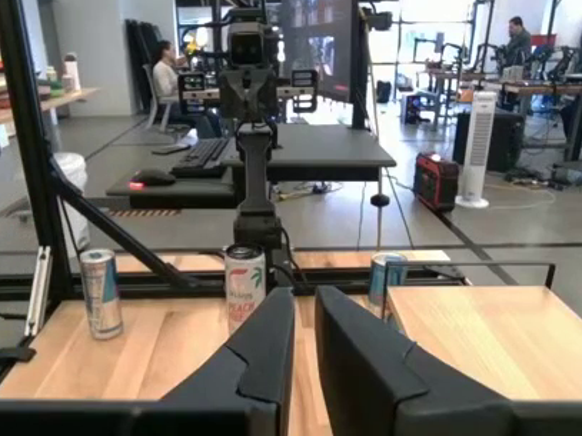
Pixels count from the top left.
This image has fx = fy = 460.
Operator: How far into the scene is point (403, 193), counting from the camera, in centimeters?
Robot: 403.2 centimeters
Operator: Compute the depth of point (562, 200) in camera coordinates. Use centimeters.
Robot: 388.6 centimeters
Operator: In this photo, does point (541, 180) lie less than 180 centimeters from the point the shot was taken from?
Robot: no
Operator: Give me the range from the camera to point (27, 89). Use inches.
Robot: 26.9 inches
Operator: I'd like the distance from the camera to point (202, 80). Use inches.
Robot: 24.3 inches
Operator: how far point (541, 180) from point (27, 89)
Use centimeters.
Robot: 447.2 centimeters
